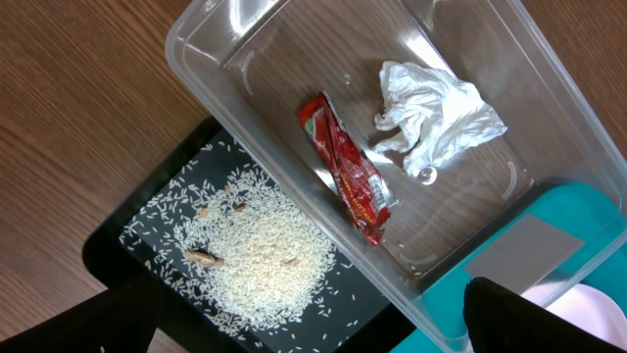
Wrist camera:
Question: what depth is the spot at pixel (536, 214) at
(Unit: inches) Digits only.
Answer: 12.2

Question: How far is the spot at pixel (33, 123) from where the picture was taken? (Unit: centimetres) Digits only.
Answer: 28.5

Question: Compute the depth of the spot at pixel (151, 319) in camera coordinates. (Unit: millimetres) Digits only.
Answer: 90

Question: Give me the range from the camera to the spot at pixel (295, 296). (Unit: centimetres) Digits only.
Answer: 33.2

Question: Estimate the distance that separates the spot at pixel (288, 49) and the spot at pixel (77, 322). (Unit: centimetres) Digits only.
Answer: 26.7

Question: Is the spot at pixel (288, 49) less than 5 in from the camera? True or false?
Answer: False

